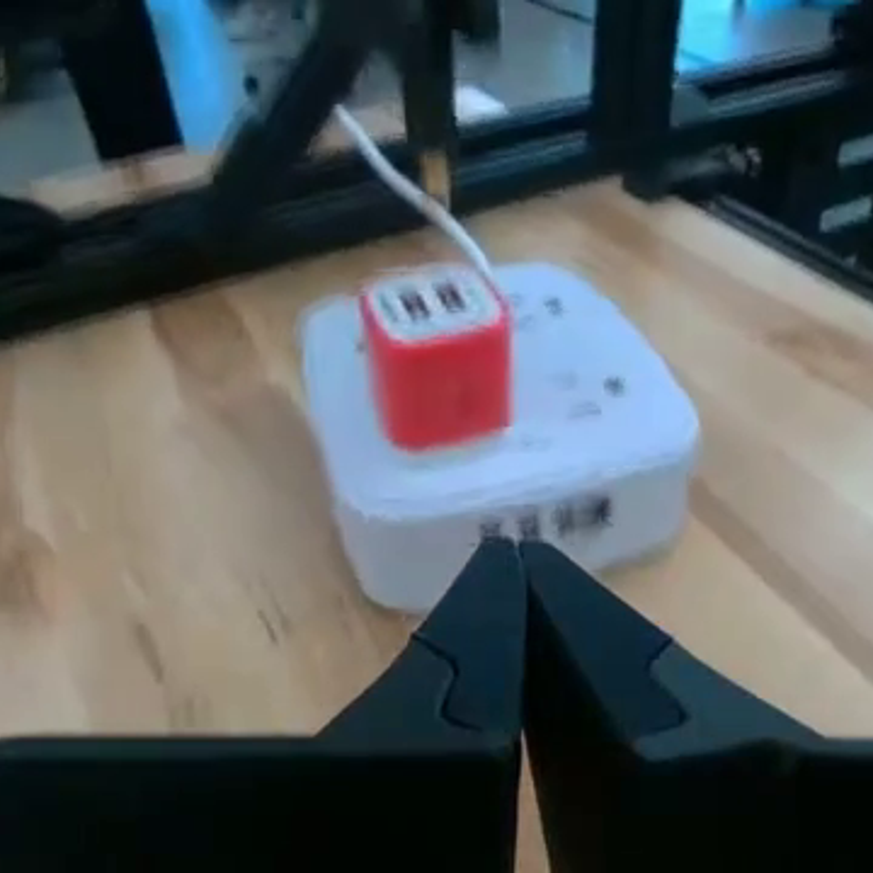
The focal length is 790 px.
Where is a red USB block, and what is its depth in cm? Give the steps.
Location: (432, 306)
Edge pixels: (429, 269), (452, 442)
Apparent size = sqrt((452 - 429)^2 + (442 - 269)^2) = 175 px
Physical size: about 4.3 cm
Distance from the camera = focal length * physical size / apparent size = 790 * 4.3 / 175 = 19.4 cm
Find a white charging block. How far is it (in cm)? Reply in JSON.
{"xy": [573, 481], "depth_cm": 19.3}
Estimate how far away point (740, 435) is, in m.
0.263
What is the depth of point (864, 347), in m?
0.296
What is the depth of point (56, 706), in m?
0.197
